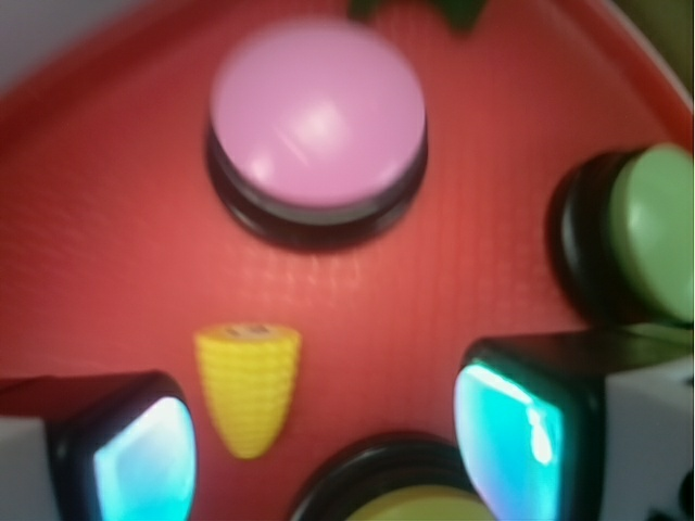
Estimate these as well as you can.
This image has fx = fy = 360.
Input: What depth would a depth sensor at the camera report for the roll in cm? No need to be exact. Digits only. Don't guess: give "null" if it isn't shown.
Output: null
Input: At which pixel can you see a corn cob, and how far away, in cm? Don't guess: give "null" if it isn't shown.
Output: (249, 384), 11 centimeters
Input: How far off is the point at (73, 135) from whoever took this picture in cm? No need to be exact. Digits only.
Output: 14
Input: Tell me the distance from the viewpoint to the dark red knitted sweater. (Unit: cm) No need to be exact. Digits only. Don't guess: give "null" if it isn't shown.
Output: null
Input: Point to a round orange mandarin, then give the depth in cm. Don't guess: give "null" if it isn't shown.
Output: null
